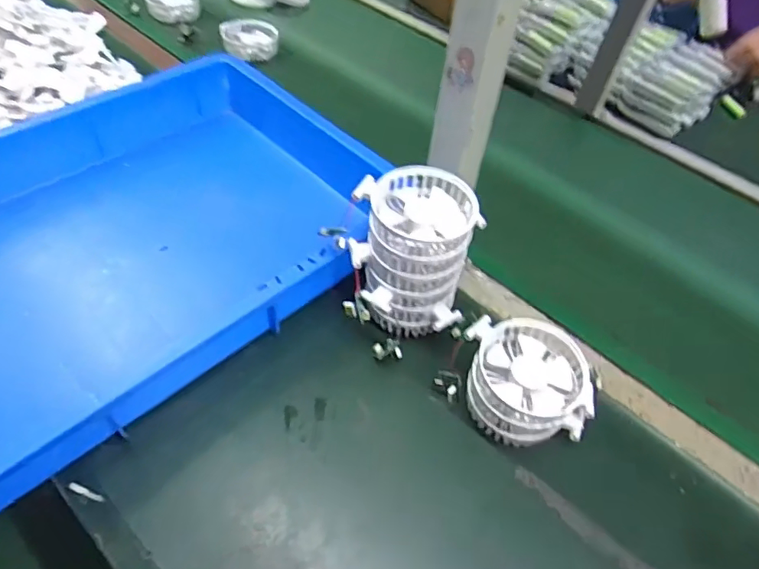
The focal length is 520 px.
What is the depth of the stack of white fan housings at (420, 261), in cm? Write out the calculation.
Edge pixels: (410, 165), (410, 336)
Physical size ≈ 16.5 cm
Size in pixels = 336 − 165 = 171 px
Distance from the camera = focal length × physical size / size in pixels = 520 × 16.5 / 171 = 50.2 cm
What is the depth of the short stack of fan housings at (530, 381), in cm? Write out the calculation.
Edge pixels: (530, 317), (530, 446)
Physical size ≈ 11.3 cm
Size in pixels = 446 − 317 = 129 px
Distance from the camera = focal length × physical size / size in pixels = 520 × 11.3 / 129 = 45.6 cm
